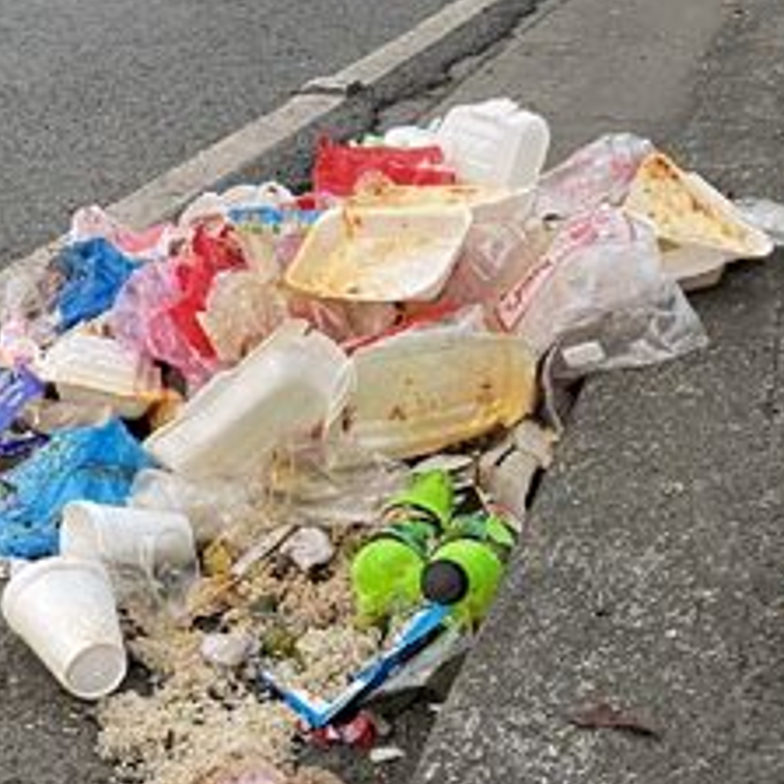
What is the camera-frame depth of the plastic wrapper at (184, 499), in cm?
258.0
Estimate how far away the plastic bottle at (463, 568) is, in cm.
226.2
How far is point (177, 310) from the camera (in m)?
3.010
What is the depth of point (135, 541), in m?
2.422
